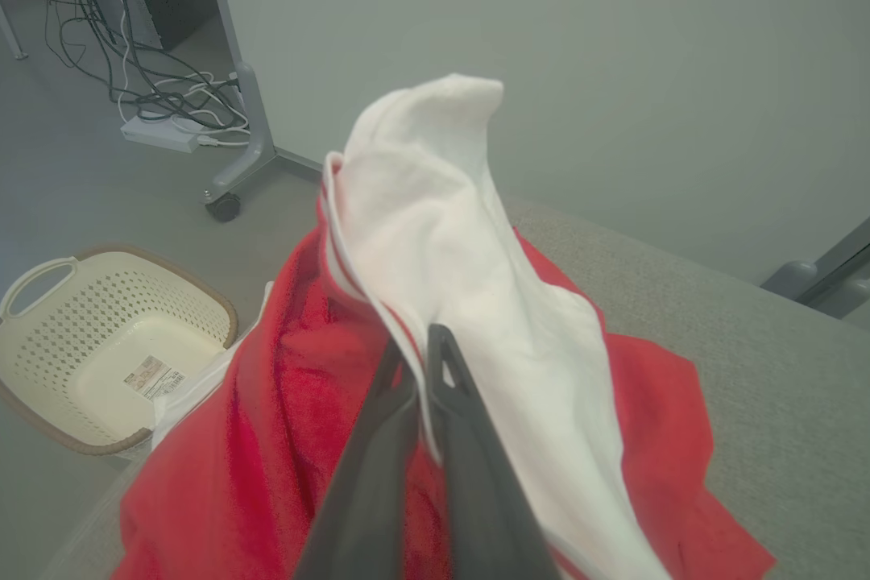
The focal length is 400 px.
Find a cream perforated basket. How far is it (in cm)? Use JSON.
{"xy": [130, 325], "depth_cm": 63.6}
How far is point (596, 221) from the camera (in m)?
0.620
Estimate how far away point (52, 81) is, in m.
1.164
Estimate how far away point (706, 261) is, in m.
0.578
